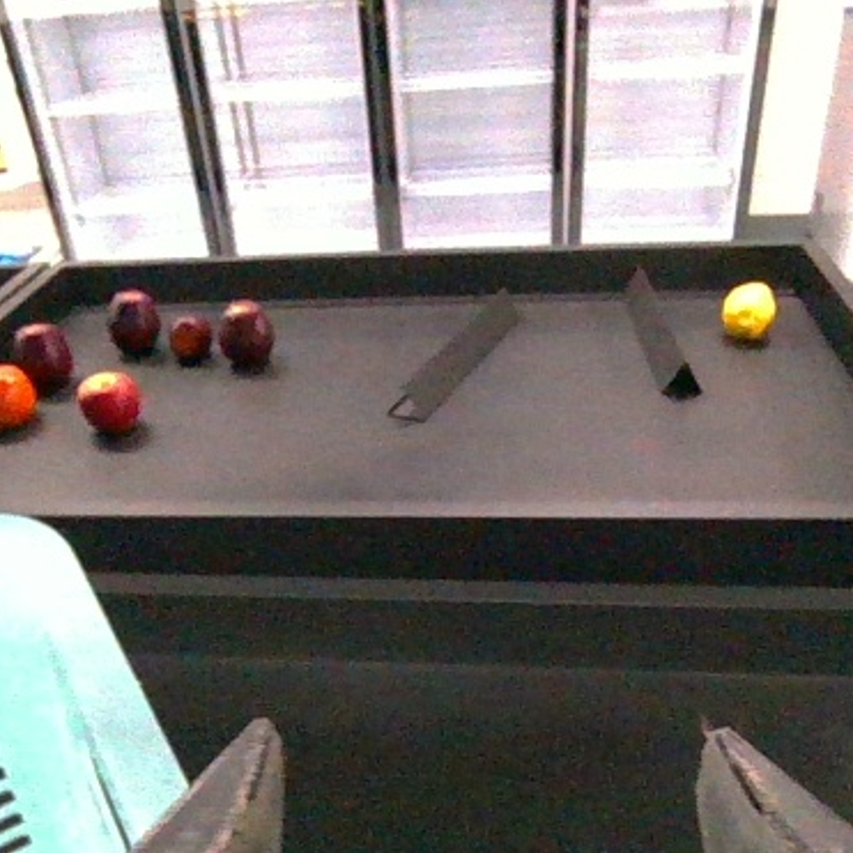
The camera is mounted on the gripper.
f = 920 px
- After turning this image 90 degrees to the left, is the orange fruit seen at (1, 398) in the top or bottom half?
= bottom
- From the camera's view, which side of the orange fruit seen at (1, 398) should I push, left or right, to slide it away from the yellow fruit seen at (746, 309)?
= right
